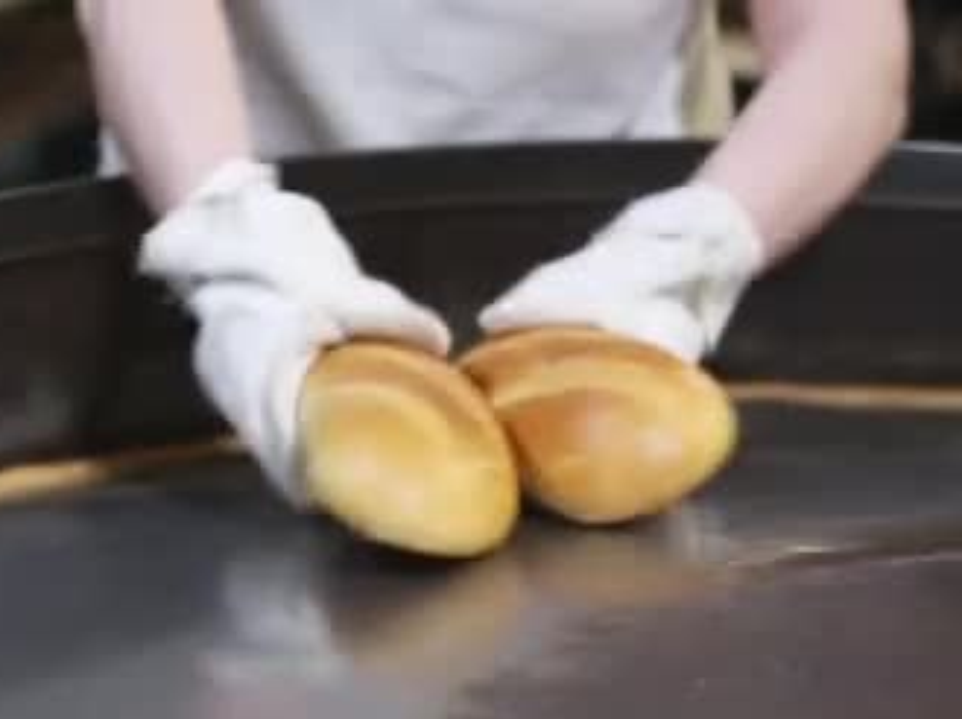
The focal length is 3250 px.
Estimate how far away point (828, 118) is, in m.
1.856
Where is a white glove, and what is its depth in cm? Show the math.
Pixel: (270, 305)
Edge pixels: (220, 170), (305, 504)
Apparent size = sqrt((305 - 220)**2 + (504 - 170)**2) = 345 px
Actual size ~ 18.7 cm
Depth = focal length * actual size / apparent size = 3250 * 18.7 / 345 = 176.2 cm
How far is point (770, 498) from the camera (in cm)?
183.1
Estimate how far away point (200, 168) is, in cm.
182.8
